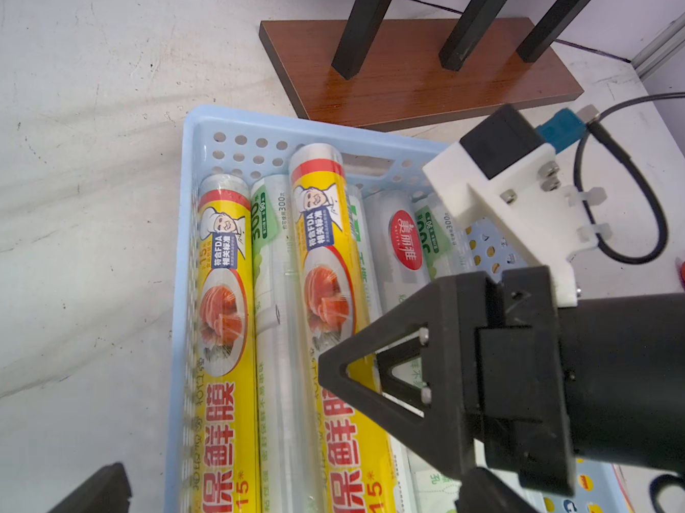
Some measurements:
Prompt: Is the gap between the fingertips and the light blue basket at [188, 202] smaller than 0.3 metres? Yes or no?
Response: Yes.

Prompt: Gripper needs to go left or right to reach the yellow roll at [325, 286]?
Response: Right.

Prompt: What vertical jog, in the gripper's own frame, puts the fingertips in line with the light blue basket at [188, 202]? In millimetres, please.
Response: Up: 41 millimetres.

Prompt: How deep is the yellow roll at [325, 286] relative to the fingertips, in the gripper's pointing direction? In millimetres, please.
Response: 126 millimetres.

